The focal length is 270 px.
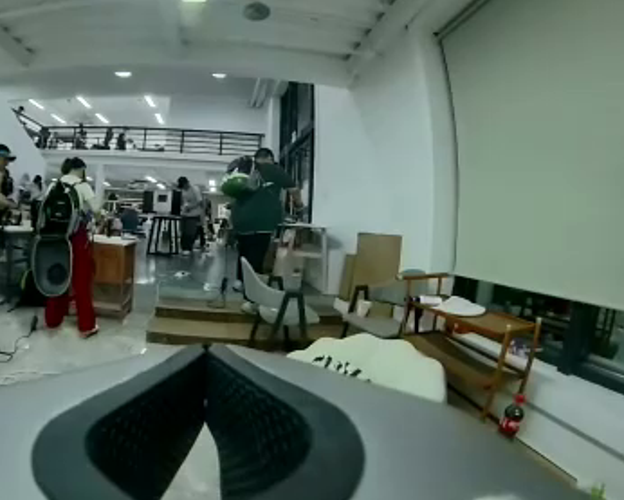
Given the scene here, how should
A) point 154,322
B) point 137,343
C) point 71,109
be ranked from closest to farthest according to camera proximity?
point 137,343, point 154,322, point 71,109

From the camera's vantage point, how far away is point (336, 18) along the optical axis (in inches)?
81.21

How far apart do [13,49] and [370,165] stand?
4.033 metres

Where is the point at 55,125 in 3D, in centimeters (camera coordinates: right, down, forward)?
(-450.5, -218.5, 311.9)

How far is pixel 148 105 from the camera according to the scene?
12.000 ft

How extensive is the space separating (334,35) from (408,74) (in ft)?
2.940

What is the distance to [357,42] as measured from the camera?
243.9 centimetres

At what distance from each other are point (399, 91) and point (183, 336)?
269.3 cm

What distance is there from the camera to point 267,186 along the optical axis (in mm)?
2251

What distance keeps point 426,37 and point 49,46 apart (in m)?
3.757

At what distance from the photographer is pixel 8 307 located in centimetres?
152.6

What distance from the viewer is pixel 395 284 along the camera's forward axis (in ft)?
7.116

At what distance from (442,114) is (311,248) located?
1827 millimetres

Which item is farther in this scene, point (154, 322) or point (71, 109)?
point (71, 109)

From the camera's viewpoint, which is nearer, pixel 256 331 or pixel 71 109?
pixel 256 331

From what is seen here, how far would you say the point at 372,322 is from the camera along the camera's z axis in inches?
75.39

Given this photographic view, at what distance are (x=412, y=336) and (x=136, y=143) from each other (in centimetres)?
477.4

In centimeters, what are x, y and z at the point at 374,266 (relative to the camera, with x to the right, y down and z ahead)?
(56.0, 14.9, 260.9)

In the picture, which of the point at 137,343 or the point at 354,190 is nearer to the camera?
the point at 137,343

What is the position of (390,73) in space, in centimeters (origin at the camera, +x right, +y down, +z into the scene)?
(80.6, -152.0, 226.1)

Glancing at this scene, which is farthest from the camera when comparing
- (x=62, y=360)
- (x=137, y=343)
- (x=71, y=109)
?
(x=71, y=109)

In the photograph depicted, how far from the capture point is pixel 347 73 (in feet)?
9.160

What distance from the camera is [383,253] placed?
2.524 m
